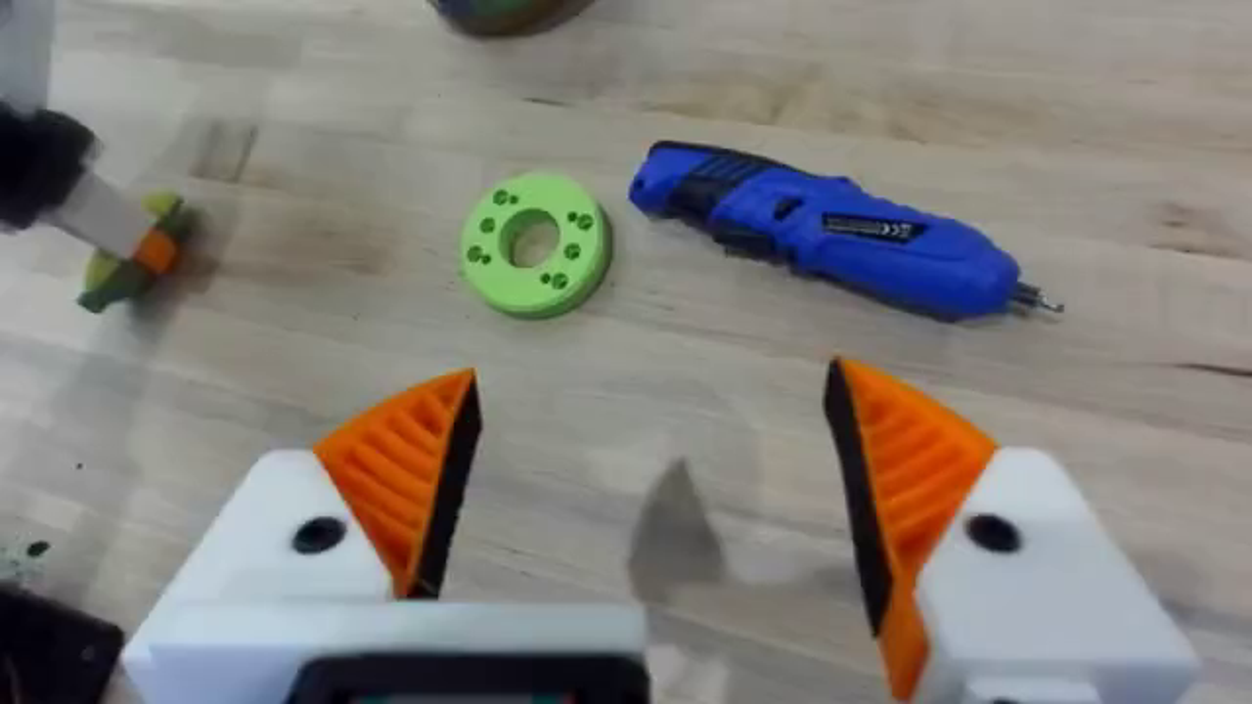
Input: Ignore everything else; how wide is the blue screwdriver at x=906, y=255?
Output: 46 millimetres.
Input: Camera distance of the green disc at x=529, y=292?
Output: 409 millimetres.
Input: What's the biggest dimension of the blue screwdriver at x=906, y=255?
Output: 230 millimetres.
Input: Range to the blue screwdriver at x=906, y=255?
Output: 349 millimetres.
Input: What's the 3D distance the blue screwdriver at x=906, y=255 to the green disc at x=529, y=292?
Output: 202 millimetres.
